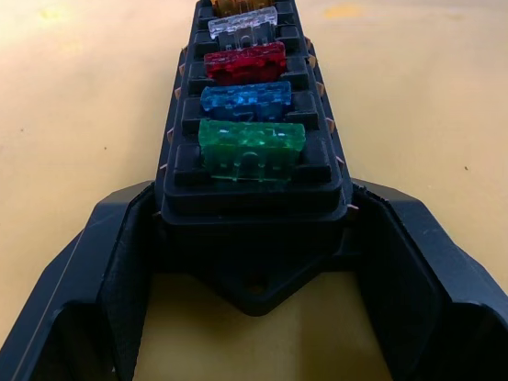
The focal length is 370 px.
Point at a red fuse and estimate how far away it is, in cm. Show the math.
Position in the image: (255, 64)
Opposite edges: (206, 73), (285, 60)
Size in the image = √((285 - 206)² + (73 - 60)²) = 80 px
True size ≈ 2.2 cm
Depth = focal length × true size / size in the image = 370 × 2.2 / 80 = 10.2 cm
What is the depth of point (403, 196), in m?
0.075
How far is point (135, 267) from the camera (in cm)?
7.2
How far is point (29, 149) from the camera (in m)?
0.126
